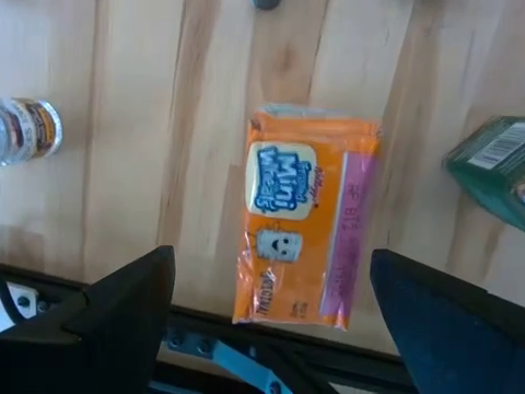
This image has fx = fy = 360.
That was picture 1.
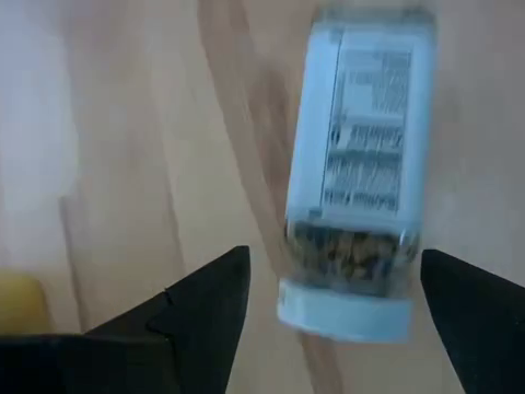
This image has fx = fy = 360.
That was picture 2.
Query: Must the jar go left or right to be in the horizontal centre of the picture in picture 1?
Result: Right
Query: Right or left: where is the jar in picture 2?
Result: Right
